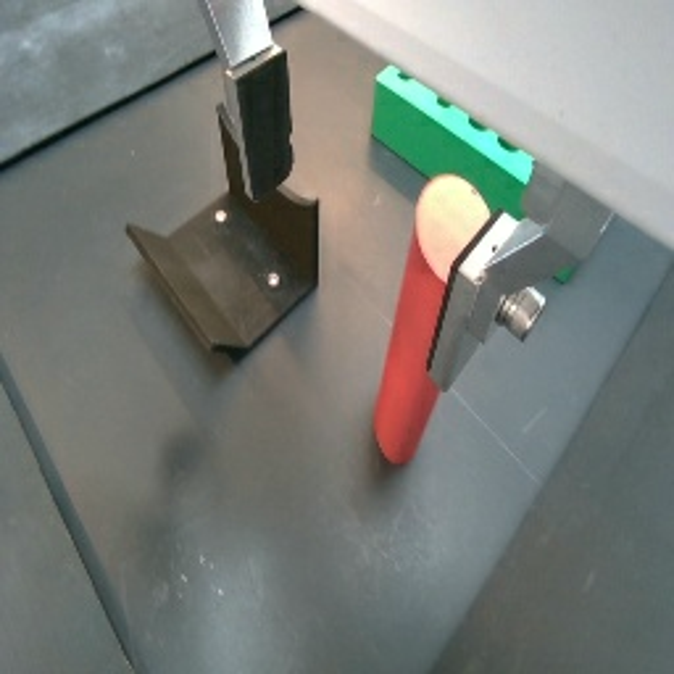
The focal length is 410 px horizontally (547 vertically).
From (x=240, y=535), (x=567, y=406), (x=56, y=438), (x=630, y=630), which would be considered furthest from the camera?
(x=567, y=406)

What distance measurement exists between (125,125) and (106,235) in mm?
124

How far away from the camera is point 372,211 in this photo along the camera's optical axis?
399mm

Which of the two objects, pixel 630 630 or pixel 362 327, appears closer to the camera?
pixel 630 630

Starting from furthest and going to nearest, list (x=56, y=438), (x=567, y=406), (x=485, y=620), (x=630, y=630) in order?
1. (x=567, y=406)
2. (x=56, y=438)
3. (x=485, y=620)
4. (x=630, y=630)

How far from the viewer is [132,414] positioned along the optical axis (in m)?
0.30

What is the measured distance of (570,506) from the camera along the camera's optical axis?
10.23 inches

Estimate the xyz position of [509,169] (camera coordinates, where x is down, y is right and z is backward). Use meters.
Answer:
(-0.110, 0.157, -0.357)

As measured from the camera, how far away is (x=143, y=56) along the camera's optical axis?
0.46 metres

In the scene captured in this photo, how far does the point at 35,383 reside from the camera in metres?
0.31

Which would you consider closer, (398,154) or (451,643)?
(451,643)

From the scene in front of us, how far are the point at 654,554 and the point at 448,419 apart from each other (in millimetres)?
131

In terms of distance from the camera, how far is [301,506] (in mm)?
278

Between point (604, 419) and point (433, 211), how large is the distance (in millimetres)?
205

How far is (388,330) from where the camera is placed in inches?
13.43

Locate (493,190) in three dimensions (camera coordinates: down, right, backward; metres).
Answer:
(-0.101, 0.151, -0.375)

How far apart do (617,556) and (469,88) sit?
0.770 ft

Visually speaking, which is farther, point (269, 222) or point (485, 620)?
point (269, 222)

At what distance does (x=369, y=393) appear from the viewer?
316mm

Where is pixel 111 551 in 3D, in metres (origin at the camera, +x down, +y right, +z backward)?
(0.104, -0.140, -0.262)

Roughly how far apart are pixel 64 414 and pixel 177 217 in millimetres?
163

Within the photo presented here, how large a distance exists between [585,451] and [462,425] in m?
0.08

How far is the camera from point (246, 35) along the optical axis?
5.31 inches
